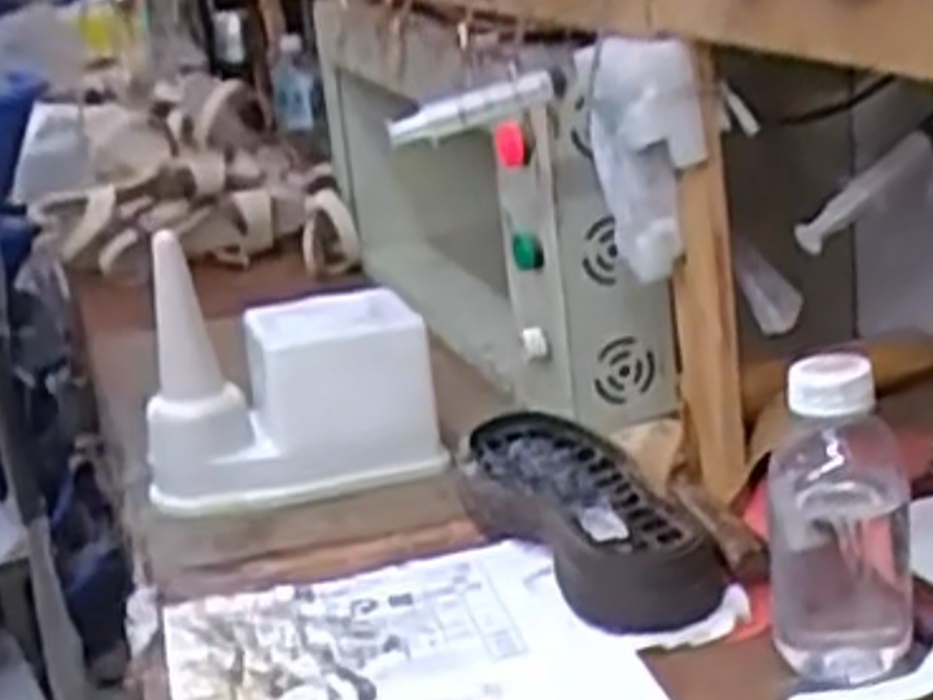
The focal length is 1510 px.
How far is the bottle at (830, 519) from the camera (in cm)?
75.6
